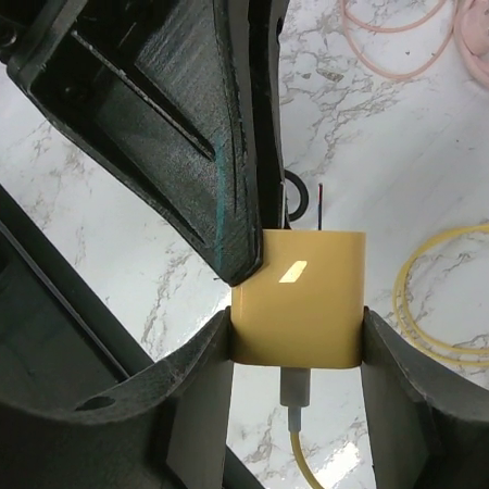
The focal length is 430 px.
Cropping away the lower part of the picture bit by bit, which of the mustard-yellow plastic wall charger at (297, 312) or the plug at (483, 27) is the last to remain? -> the plug
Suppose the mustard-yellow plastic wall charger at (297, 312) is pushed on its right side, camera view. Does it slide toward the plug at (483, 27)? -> no
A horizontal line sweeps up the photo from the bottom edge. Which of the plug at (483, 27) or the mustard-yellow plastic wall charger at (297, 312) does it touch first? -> the mustard-yellow plastic wall charger
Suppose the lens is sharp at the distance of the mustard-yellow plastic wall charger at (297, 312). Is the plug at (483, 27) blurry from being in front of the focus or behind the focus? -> behind the focus
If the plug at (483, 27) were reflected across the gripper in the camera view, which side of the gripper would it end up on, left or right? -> left
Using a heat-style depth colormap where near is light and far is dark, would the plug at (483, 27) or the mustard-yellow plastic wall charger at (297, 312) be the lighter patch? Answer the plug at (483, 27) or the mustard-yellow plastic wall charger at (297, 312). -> the mustard-yellow plastic wall charger
